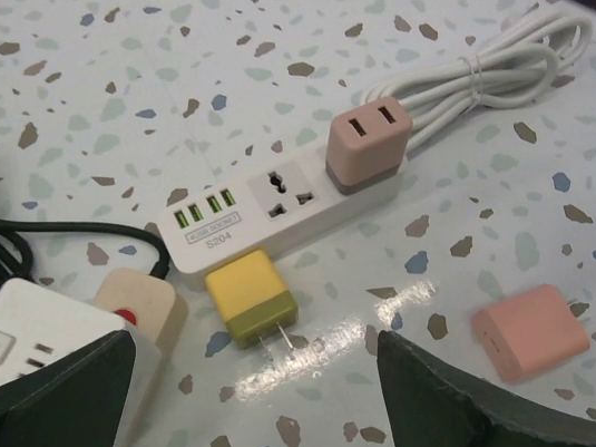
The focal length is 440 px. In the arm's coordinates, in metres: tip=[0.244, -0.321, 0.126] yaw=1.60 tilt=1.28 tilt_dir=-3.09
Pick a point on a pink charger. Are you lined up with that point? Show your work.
Pink charger: pixel (529, 332)
Spot straight below the gripper: (273, 395)
Offset right in the picture ≈ 0.138 m
Offset up in the picture ≈ 0.026 m
Picture right, in the arm's axes = (cos(yaw), sin(yaw)) = (cos(1.60), sin(1.60)) = (-0.029, 1.000)
Picture up, in the arm's axes = (-sin(yaw), cos(yaw)) = (-1.000, -0.029)
Move = offset right × picture right + offset up × picture up = 0.138 × (-0.029, 1.000) + 0.026 × (-1.000, -0.029) = (-0.030, 0.137) m
Target = tip + move = (0.244, -0.321) + (-0.030, 0.137) = (0.214, -0.184) m
Distance to move = √((-0.030)² + 0.137²) = 0.140 m
Lined up (within 0.02 m)? 0.140 ≥ 0.02, so no
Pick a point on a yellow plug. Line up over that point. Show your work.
Yellow plug: pixel (256, 305)
Spot straight below the gripper: (273, 395)
Offset right in the picture ≈ -0.008 m
Offset up in the picture ≈ 0.044 m
Picture right, in the arm's axes = (cos(yaw), sin(yaw)) = (cos(1.60), sin(1.60)) = (-0.029, 1.000)
Picture up, in the arm's axes = (-sin(yaw), cos(yaw)) = (-1.000, -0.029)
Move = offset right × picture right + offset up × picture up = -0.008 × (-0.029, 1.000) + 0.044 × (-1.000, -0.029) = (-0.044, -0.009) m
Target = tip + move = (0.244, -0.321) + (-0.044, -0.009) = (0.200, -0.330) m
Distance to move = √((-0.044)² + (-0.009)²) = 0.045 m
Lined up before moving (within 0.02 m)? 0.045 ≥ 0.02, so no
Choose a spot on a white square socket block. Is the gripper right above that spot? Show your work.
White square socket block: pixel (274, 207)
Spot straight below the gripper: (273, 395)
Offset right in the picture ≈ 0.002 m
Offset up in the picture ≈ 0.105 m
Picture right, in the arm's axes = (cos(yaw), sin(yaw)) = (cos(1.60), sin(1.60)) = (-0.029, 1.000)
Picture up, in the arm's axes = (-sin(yaw), cos(yaw)) = (-1.000, -0.029)
Move = offset right × picture right + offset up × picture up = 0.002 × (-0.029, 1.000) + 0.105 × (-1.000, -0.029) = (-0.105, -0.001) m
Target = tip + move = (0.244, -0.321) + (-0.105, -0.001) = (0.139, -0.322) m
Distance to move = √((-0.105)² + (-0.001)²) = 0.105 m
Lined up (within 0.02 m)? 0.105 ≥ 0.02, so no
